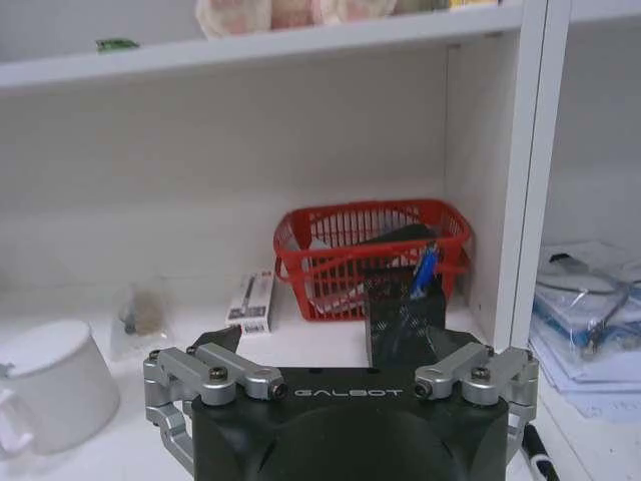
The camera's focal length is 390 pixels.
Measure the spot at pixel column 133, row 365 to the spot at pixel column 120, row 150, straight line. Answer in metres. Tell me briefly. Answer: 0.340 meters or so.
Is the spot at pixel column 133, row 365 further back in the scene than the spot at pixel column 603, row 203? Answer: No.
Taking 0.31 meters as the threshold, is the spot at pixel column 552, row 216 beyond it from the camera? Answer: Yes.
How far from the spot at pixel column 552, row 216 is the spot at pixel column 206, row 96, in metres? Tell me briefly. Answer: It comes to 0.578 meters.
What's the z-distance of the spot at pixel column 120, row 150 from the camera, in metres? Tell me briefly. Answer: 0.621 meters or so.
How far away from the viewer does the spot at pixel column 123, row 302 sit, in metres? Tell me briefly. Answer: It's 0.637 meters away.
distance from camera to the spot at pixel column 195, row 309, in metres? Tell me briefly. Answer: Roughly 0.598 meters from the viewpoint.
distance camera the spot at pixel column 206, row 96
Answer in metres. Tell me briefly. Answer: Roughly 0.582 meters from the viewpoint.
